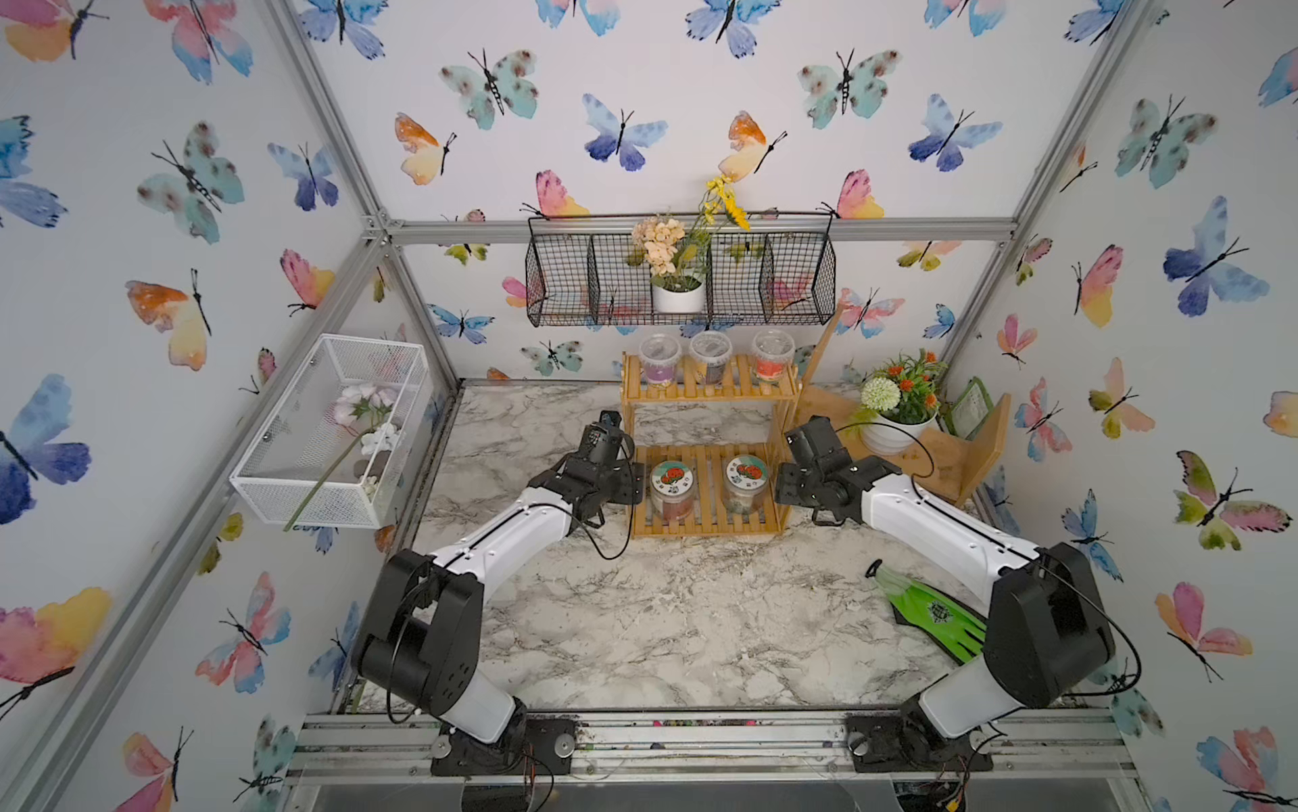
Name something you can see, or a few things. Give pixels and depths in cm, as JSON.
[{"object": "dark seed jar", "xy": [712, 348], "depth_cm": 81.6}, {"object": "purple seed jar", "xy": [659, 353], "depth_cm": 80.5}, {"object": "aluminium base rail", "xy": [1081, 756], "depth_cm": 74.7}, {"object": "white pot beige yellow flowers", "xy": [675, 250], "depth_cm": 83.8}, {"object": "pink white artificial flower", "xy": [359, 407], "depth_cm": 75.6}, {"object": "left strawberry lid jar", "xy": [670, 482], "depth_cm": 92.5}]
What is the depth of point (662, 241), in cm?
83.3
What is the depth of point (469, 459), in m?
1.093
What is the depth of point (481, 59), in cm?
77.0
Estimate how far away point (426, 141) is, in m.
0.853
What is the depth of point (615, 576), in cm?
92.4
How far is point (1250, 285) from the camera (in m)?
0.580
